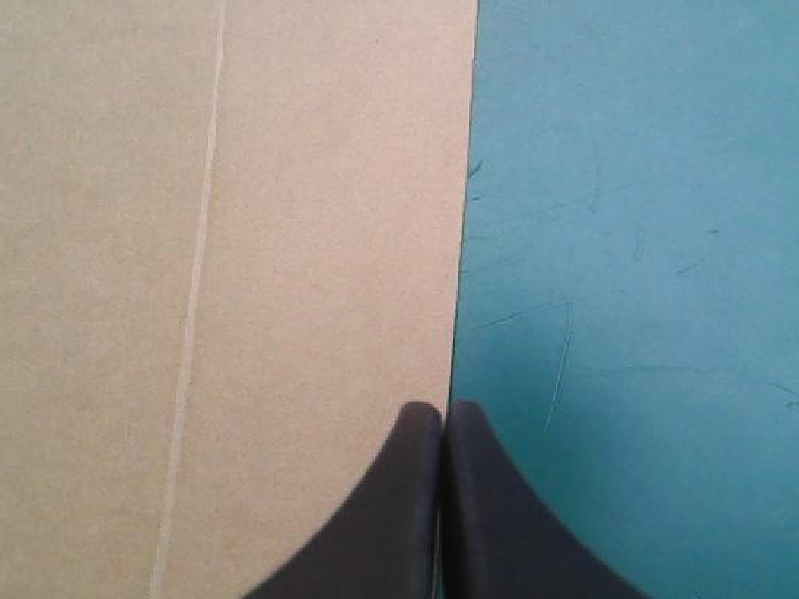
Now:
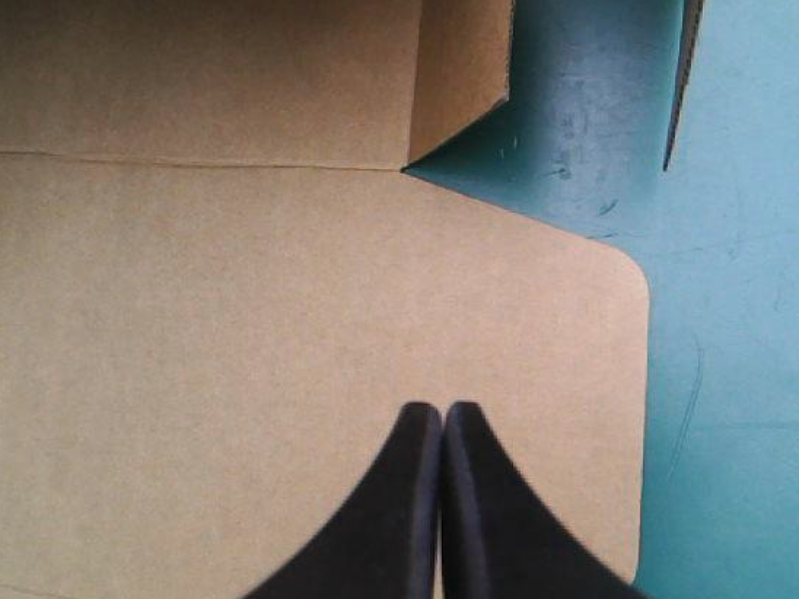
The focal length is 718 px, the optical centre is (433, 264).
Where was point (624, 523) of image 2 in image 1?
hidden
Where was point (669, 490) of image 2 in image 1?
[548, 442]
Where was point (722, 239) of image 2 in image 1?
[583, 194]
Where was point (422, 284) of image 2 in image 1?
[294, 261]
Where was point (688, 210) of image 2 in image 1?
[550, 168]
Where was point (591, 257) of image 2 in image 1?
[460, 221]
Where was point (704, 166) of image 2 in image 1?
[563, 124]
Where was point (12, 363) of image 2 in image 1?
out of view
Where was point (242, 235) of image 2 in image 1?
[101, 224]
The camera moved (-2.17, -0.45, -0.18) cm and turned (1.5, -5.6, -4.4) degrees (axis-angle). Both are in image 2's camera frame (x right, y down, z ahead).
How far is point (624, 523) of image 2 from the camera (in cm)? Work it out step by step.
Same point in image 1: hidden, so can't triangulate
Estimated depth ~ 25.0 cm
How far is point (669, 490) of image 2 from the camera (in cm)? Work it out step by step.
Same point in image 1: (548, 442)
Lens distortion: small
With the camera's turn undone = (548, 442) rotated by (-1.5, 5.6, 4.4) degrees = (607, 477)
Shift in x = 607 - 669 = -62 px
Pixels from centre = 607 - 433 = 174 px
Depth = (focal length * move right - pixels from centre * move ahead) / shift = (718 * (-2.17) - 174 * (-0.18)) / (-62) = (-1558.06 - (-31.32)) / (-62) = -1526.74 / (-62) = 24.6 cm
